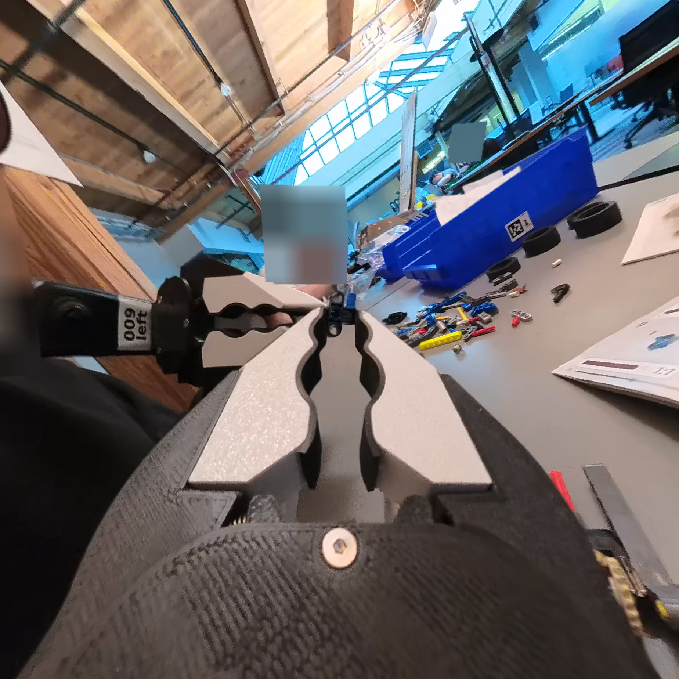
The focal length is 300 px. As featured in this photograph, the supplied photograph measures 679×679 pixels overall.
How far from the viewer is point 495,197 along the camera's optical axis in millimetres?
452

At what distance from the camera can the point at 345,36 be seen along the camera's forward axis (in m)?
4.145

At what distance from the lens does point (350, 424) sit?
0.328 m

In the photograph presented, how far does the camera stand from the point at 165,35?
2.787m

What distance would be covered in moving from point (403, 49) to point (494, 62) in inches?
67.24

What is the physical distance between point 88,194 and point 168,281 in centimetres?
492.8

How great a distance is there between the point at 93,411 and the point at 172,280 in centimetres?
17.8

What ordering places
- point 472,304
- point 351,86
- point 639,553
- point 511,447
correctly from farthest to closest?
point 351,86 → point 472,304 → point 639,553 → point 511,447

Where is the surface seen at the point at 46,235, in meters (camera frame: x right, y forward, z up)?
(-0.679, 0.691, 0.241)

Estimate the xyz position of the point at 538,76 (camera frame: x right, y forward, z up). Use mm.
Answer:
(3168, 4721, 4164)

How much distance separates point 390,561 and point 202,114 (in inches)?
204.58

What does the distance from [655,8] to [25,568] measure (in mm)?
6392

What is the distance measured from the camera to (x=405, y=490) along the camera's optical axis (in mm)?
67

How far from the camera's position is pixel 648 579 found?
0.096 meters

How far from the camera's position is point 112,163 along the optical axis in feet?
12.075

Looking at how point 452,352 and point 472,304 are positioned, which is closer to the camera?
point 452,352

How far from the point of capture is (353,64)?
4.367 meters

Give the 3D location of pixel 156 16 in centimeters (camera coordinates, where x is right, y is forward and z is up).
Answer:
(-158.8, 260.4, 280.8)

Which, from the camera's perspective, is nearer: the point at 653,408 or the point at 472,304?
the point at 653,408

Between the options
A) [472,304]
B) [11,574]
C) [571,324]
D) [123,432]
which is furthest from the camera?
[472,304]

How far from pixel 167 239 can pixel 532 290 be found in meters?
5.810

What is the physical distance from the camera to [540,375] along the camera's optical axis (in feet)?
0.717

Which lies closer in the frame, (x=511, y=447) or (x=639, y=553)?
(x=511, y=447)
